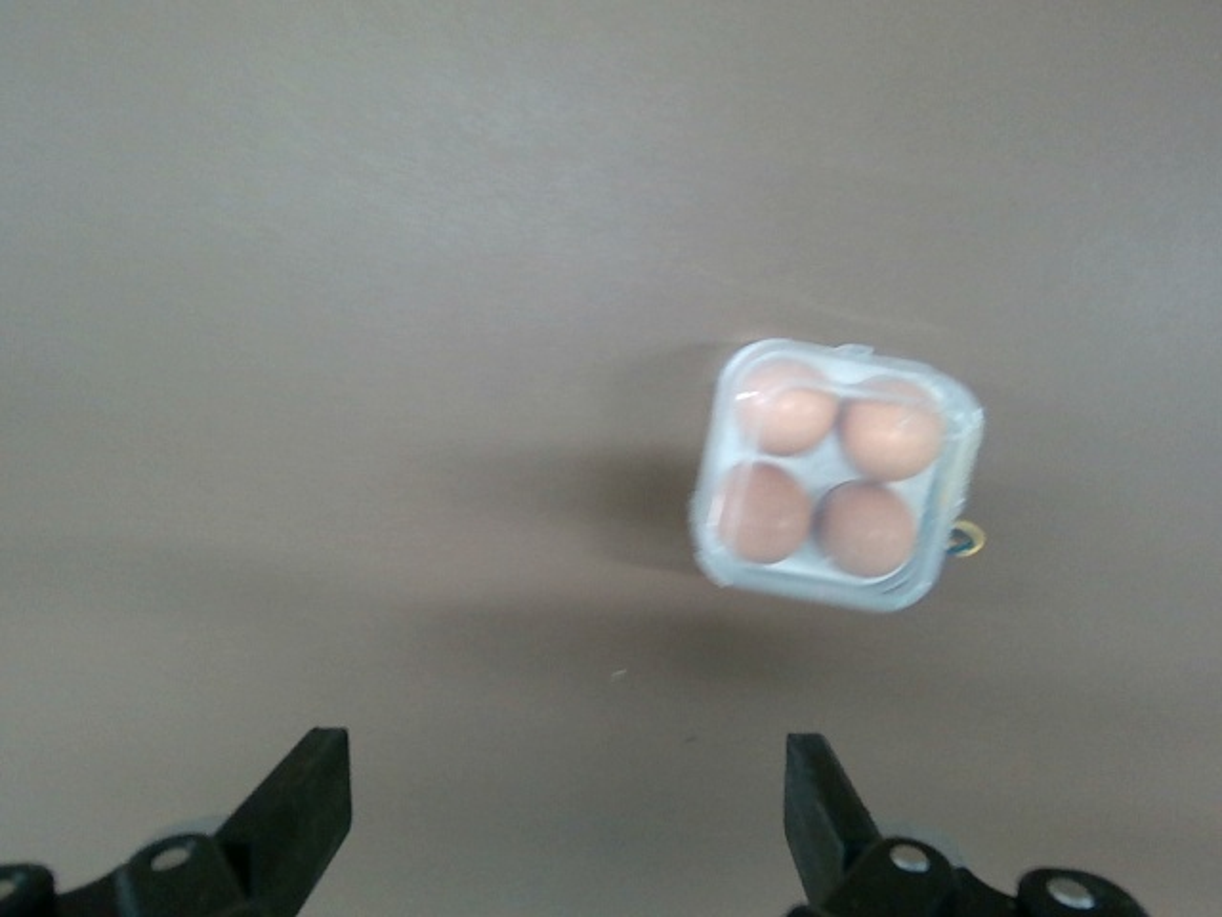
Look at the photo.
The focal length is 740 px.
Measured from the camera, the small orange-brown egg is 0.303 metres away.
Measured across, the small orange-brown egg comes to 0.040 metres.
